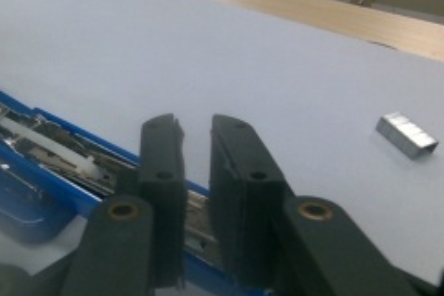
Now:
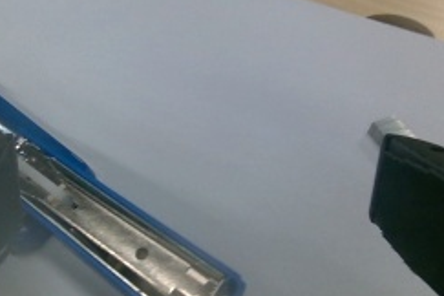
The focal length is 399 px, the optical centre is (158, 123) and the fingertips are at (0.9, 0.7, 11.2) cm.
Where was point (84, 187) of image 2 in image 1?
[116, 158]
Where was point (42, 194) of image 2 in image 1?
[69, 167]
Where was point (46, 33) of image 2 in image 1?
[45, 42]
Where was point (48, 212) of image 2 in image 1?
[78, 183]
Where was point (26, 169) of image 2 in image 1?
[49, 144]
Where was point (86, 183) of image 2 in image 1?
[117, 155]
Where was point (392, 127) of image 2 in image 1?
[398, 121]
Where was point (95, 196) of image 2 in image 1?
[129, 166]
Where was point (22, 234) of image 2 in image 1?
[38, 223]
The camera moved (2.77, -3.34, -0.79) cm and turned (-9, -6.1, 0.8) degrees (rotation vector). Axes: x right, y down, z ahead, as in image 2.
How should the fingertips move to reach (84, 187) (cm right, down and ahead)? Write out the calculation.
Same point in image 1: (116, 158)
Lens distortion: small
Corrected for the turn = (116, 158) rotated by (9, 6.1, -0.8) degrees = (159, 95)
Disparity in y = 95 - 187 = -92 px
Pixels from centre = 95 - 123 = -28 px
Depth = (focal length × move down - pixels from centre × move ahead) / disparity = (399 × (-3.34) - (-28) × (-0.79)) / (-92) = (-1332.66 - 22.12) / (-92) = -1354.78 / (-92) = 14.7 cm
Right of the camera = (x - centre x) × depth / focal length = (84 - 158) × 14.7 / 399 = -2.7 cm
Down from the camera = (y - centre y) × depth / focal length = (187 - 123) × 14.7 / 399 = 2.4 cm
Offset = (right, down, depth) - fingertips = (-2.7, 2.4, 14.7) - (0.9, 0.7, 11.2) = (-3.6, 1.7, 3.5) cm
Is that point where the fingertips would close? no
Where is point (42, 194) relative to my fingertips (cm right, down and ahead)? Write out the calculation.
Same point in image 1: (69, 167)
Lens distortion: small
Corrected for the turn = (69, 167) rotated by (9, 6.1, -0.8) degrees = (113, 105)
Disparity in y = 105 - 194 = -89 px
Pixels from centre = 105 - 123 = -18 px
Depth = (focal length × move down - pixels from centre × move ahead) / disparity = (399 × (-3.34) - (-18) × (-0.79)) / (-89) = (-1332.66 - 14.22) / (-89) = -1346.88 / (-89) = 15.1 cm
Right of the camera = (x - centre x) × depth / focal length = (42 - 158) × 15.1 / 399 = -4.4 cm
Down from the camera = (y - centre y) × depth / focal length = (194 - 123) × 15.1 / 399 = 2.7 cm
Offset = (right, down, depth) - fingertips = (-4.4, 2.7, 15.1) - (0.9, 0.7, 11.2) = (-5.3, 2.0, 3.9) cm
Is that point where the fingertips would close? no
